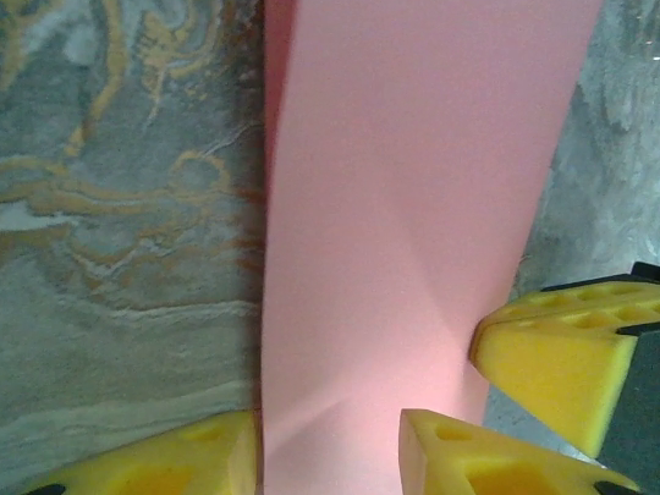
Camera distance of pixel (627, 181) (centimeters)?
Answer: 20.9cm
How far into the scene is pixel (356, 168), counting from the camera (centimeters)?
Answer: 9.0cm
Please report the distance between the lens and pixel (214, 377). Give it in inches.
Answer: 3.3in
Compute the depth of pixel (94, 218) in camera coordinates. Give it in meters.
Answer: 0.062m
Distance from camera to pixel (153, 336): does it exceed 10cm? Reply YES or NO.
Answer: NO
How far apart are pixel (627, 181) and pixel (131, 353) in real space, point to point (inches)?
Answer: 8.5in
